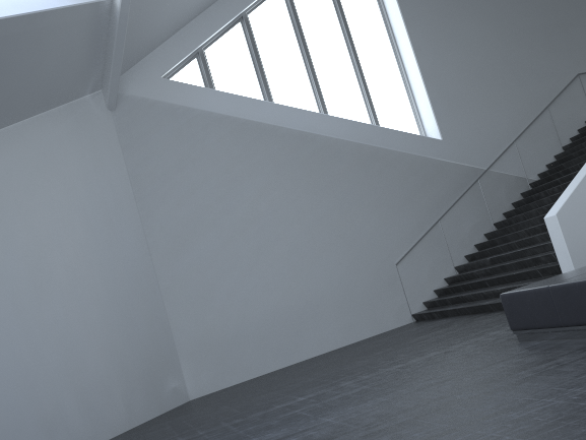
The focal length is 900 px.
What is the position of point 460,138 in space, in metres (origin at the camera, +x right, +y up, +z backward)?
(3.94, 1.91, -20.99)

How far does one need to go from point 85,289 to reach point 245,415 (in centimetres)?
426

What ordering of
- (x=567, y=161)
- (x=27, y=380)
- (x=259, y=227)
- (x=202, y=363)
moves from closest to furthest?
(x=27, y=380) < (x=202, y=363) < (x=259, y=227) < (x=567, y=161)

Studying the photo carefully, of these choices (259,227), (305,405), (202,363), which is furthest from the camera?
(259,227)

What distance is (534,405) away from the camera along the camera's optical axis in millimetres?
6335

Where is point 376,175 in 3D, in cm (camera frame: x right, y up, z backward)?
(182, 98, -1963)

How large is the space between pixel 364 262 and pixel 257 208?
2.63 meters

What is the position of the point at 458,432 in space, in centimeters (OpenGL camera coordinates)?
(114, -145, -626)

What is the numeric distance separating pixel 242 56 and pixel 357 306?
5.90m

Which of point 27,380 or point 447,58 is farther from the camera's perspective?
point 447,58

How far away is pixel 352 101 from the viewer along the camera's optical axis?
20523mm

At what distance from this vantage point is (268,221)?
18150mm

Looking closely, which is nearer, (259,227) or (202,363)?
(202,363)

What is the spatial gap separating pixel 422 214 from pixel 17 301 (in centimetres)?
994

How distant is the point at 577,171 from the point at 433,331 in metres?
5.95

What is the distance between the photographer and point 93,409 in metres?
13.7

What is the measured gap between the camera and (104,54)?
1628 cm

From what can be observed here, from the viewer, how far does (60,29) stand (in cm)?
1413

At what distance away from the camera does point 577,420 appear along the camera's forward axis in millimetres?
5500

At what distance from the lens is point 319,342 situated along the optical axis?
1810cm

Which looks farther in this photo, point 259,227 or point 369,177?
point 369,177

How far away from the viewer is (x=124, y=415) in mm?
14450

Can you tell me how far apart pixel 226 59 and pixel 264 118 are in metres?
1.68
